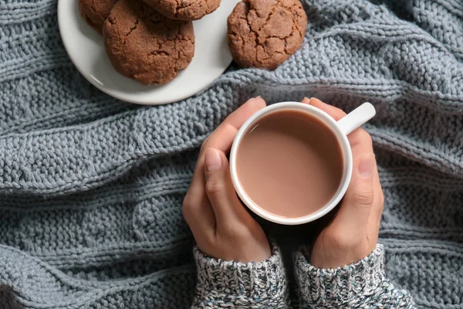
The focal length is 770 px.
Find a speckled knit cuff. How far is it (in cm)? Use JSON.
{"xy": [339, 280], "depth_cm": 61.1}
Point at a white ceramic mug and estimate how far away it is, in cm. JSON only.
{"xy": [339, 134], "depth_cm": 57.0}
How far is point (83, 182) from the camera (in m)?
0.663
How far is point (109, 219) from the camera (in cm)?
68.6
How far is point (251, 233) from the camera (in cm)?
61.6
